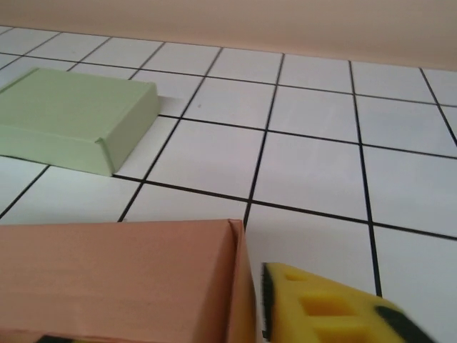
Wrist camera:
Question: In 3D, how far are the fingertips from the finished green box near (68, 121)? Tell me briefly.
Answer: Distance is 0.235 m.

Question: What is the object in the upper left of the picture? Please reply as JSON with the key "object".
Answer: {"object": "green box"}

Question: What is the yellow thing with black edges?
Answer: It looks like a finger of the gripper that is holding the camera.

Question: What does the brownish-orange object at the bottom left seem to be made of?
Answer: Cardboard or thick paper

